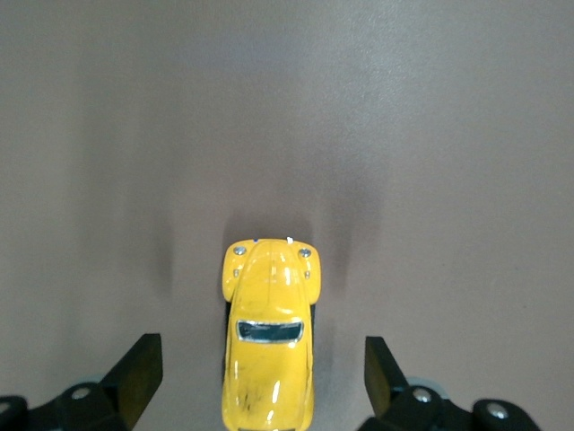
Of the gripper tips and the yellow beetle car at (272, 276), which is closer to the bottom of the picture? The gripper tips are nearer the bottom of the picture than the yellow beetle car at (272, 276).
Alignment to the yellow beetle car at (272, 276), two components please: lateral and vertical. Go 0.3 centimetres to the right and 3.4 centimetres up.
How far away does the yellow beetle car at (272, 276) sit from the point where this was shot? Its depth is about 15.4 centimetres.
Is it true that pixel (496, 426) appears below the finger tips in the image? Yes.
